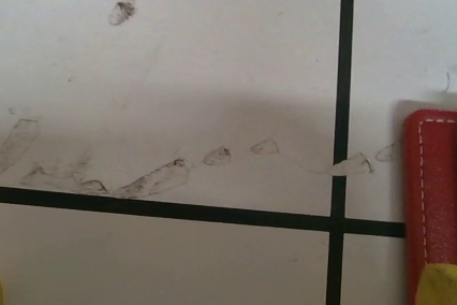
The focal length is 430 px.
What lateral and vertical jog brings the TCP onto the line toward the red wallet near (430, 134)? [millimeters] Leave out the unit. Use signs: + is right and up.
=> +60, +20
Determine the axial distance between the fingertips and the red wallet near (430, 134). [millimeters] Leave out the unit.
=> 33
